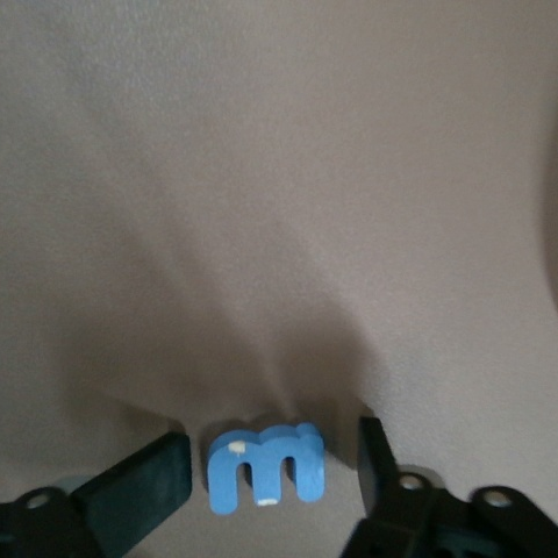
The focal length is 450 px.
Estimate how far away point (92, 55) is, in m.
0.117
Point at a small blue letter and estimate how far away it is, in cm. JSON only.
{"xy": [264, 450], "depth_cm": 13.7}
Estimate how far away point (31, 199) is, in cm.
12.0
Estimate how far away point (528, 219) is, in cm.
15.1
